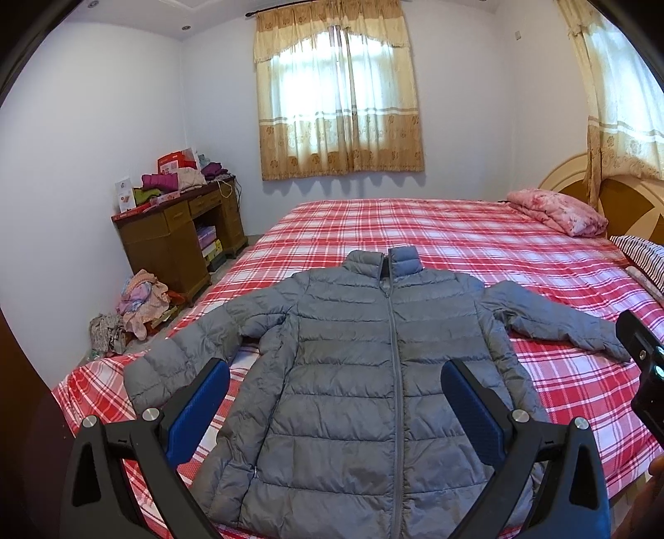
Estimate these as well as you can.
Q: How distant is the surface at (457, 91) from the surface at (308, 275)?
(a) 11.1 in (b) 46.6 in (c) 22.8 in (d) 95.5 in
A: (d)
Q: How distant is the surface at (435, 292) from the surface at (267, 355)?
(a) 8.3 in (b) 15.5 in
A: (b)
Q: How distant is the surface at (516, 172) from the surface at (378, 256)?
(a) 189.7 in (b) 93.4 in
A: (b)
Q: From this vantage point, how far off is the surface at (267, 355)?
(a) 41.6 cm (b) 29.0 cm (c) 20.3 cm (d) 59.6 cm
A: (a)
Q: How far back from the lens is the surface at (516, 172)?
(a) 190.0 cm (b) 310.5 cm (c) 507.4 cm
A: (a)
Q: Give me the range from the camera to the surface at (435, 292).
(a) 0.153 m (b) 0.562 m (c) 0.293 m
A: (b)
